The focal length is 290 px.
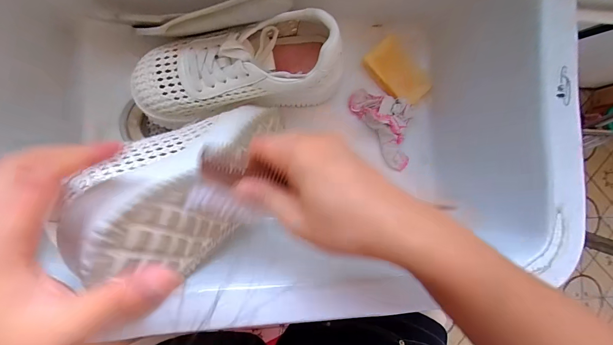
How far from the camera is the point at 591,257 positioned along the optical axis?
3.610 feet

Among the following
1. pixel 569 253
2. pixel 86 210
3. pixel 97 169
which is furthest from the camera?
pixel 569 253

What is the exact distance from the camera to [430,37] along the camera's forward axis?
0.391 meters

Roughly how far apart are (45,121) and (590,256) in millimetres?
1601

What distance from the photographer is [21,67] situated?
11.64 inches

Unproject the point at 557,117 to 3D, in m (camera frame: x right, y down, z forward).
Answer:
(0.241, -0.053, 0.283)

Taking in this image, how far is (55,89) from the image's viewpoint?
0.330 metres

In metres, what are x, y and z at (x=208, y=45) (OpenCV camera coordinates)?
(-0.106, -0.137, 0.319)

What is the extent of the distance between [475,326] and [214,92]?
30.6 cm

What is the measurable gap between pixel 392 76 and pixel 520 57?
14.5 centimetres

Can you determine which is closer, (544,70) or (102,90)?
(544,70)

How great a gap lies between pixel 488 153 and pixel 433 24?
181 millimetres

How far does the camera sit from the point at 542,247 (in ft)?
0.920

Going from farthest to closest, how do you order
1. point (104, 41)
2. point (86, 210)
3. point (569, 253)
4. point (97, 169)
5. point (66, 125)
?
point (104, 41), point (66, 125), point (569, 253), point (97, 169), point (86, 210)

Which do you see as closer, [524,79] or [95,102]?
[524,79]

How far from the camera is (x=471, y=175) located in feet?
1.217

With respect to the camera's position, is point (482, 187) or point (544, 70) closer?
point (544, 70)

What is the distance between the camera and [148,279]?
13.3 centimetres

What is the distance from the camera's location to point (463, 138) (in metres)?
0.381

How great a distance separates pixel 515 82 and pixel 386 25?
0.191 m

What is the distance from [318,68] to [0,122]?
0.308 meters

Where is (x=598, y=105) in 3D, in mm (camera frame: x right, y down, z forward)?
(1070, -246, 1081)

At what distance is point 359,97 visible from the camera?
41.4cm
